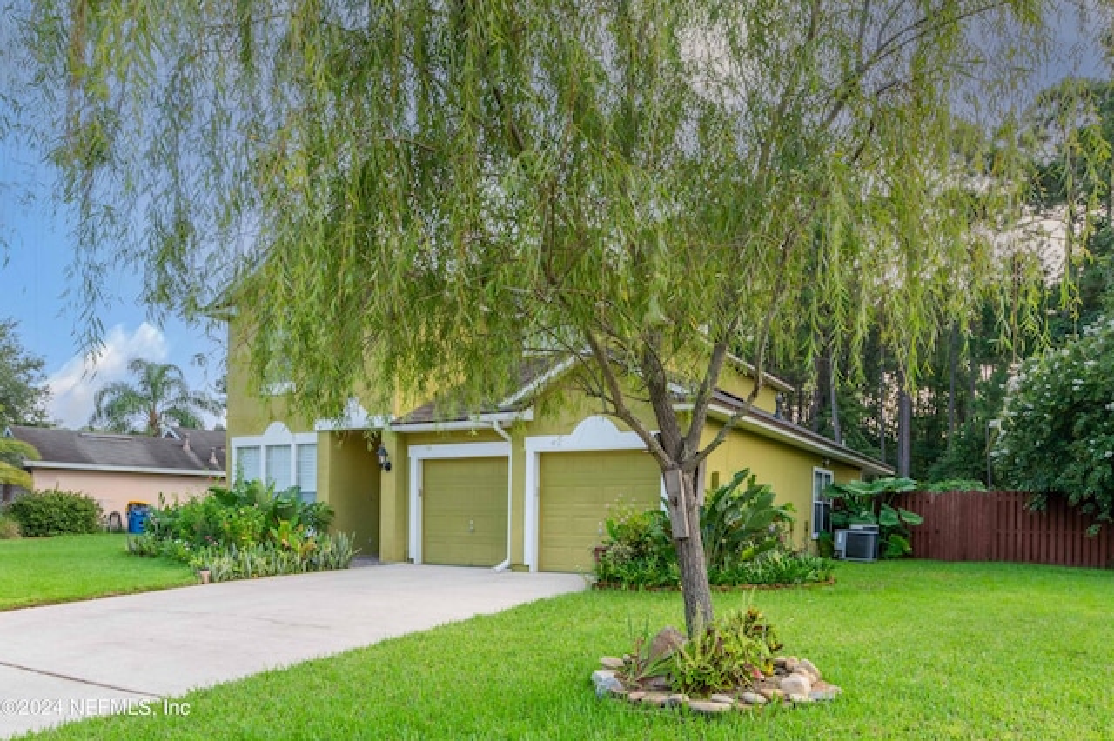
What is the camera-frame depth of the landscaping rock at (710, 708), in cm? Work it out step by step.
Edge pixels: (688, 707), (732, 707)
Actual span across the view: about 27.7 cm
Span in the image = 732 - 688 = 44 px
Focal length: about 860 px
Depth = focal length * actual span / span in the image = 860 * 27.7 / 44 = 541.4 cm
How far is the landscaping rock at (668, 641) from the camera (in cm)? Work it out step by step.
Edge pixels: (646, 658), (683, 634)
Actual span across the view: about 30.6 cm
Span in the image = sqrt((683 - 646)^2 + (658 - 634)^2) = 44 px
Depth = focal length * actual span / span in the image = 860 * 30.6 / 44 = 598.1 cm
